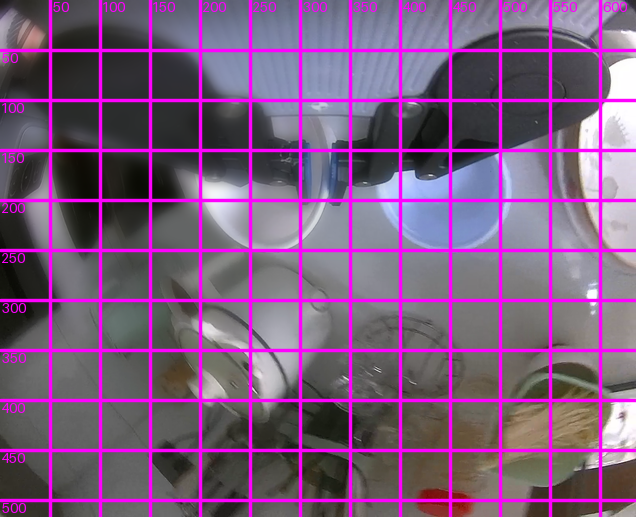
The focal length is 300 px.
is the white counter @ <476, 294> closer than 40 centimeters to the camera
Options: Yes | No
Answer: Yes
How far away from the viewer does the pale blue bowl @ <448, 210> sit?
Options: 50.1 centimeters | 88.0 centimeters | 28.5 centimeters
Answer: 28.5 centimeters
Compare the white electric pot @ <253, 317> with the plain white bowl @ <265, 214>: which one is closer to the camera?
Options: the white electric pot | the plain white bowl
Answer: the plain white bowl
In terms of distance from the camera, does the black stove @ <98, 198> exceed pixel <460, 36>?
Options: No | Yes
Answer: Yes
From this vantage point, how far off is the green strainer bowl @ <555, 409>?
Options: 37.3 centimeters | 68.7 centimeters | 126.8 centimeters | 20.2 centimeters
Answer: 20.2 centimeters
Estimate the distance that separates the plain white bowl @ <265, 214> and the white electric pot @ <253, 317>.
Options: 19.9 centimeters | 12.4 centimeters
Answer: 19.9 centimeters
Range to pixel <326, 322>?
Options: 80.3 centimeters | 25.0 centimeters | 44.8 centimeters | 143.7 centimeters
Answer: 44.8 centimeters
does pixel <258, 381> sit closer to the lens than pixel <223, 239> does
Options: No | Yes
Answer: Yes
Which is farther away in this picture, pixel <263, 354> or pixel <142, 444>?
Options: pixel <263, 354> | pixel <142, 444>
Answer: pixel <142, 444>
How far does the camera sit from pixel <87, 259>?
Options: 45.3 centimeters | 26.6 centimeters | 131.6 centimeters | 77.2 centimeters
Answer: 77.2 centimeters
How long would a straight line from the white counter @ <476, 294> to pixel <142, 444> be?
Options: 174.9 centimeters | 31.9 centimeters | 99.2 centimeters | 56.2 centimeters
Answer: 99.2 centimeters
